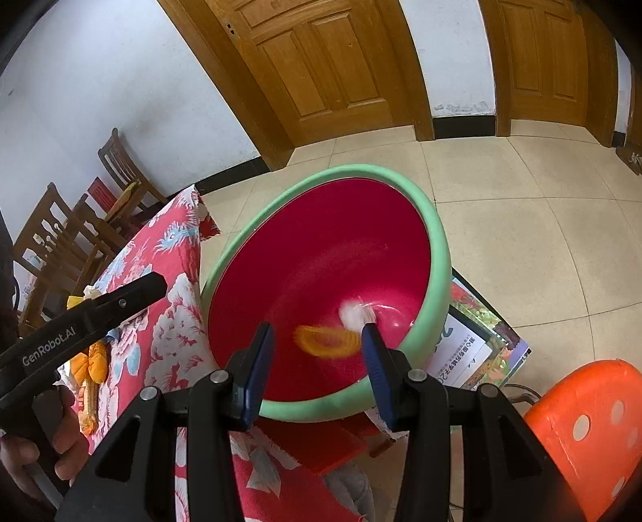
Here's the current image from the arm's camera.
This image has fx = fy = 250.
the surface at [161, 137] depth from viewpoint: 128.0 cm
the surface at [169, 367] depth from viewpoint: 16.7 cm
the surface at [280, 168] depth from viewpoint: 143.4 cm
the surface at [367, 78] depth from viewpoint: 104.7 cm
the surface at [137, 188] depth from viewpoint: 141.0 cm
